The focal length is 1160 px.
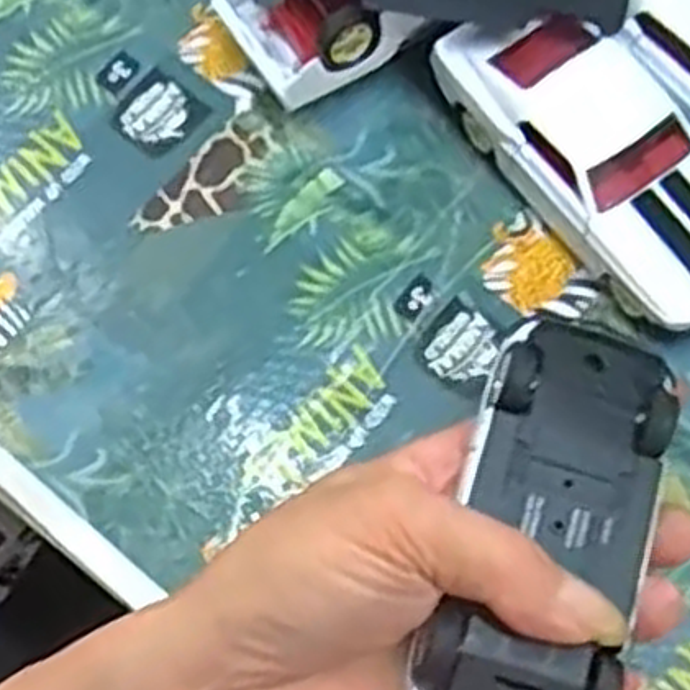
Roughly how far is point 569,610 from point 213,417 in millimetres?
144

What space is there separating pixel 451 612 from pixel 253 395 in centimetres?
11.7

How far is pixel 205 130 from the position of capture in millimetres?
419

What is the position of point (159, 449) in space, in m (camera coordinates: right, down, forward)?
(-0.060, 0.034, 0.376)

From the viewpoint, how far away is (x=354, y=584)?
27.2cm

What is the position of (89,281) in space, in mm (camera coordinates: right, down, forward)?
(-87, -21, 400)

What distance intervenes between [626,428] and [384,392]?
0.292 ft

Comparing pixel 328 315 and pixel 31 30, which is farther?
pixel 31 30

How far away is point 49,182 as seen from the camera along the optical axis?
414 mm

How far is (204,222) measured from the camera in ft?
1.333

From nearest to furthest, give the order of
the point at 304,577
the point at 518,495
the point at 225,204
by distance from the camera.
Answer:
the point at 304,577, the point at 518,495, the point at 225,204

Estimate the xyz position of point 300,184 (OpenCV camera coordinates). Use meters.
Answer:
(-0.015, -0.055, 0.409)

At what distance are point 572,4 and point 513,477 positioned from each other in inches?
6.65

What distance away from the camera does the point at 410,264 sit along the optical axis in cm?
39.5

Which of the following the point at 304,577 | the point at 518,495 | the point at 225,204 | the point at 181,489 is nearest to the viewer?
the point at 304,577

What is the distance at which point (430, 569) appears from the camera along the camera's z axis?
0.276m

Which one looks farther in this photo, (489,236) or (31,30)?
(31,30)

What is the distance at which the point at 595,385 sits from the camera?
0.323 m

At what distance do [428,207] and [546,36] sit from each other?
0.217ft

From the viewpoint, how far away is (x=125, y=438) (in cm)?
37.5

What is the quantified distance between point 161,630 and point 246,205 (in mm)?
169

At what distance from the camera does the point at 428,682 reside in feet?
0.950

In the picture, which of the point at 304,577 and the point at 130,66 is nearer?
the point at 304,577
